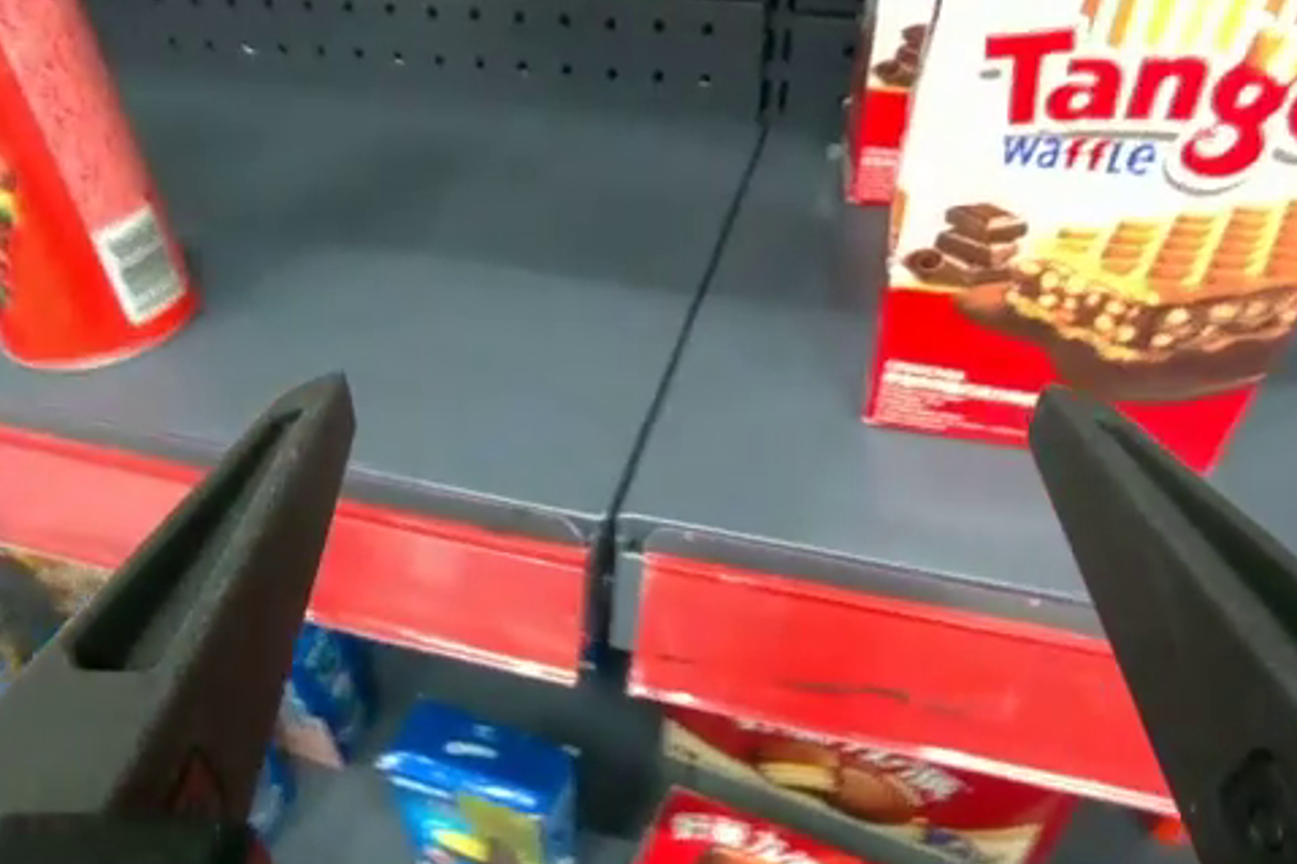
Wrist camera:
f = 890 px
Operator: how long is the thing, the barcode at pixel (131,242)
(a) 3.2 centimetres
(b) 1.7 centimetres
Robot: (a) 3.2 centimetres
Operator: Teleop here, how wide is the barcode at pixel (131,242) so I can set the jaws?
Robot: 2.1 centimetres
Operator: Report the depth value at the cracker box at pixel (1190,82).
(a) 10.0 centimetres
(b) 19.3 centimetres
Robot: (b) 19.3 centimetres
Operator: need distance the red edge strip at pixel (884,673) to the cracker box at pixel (1190,82)
(a) 15.5 centimetres
(b) 39.5 centimetres
(c) 9.8 centimetres
(d) 24.8 centimetres
Robot: (a) 15.5 centimetres
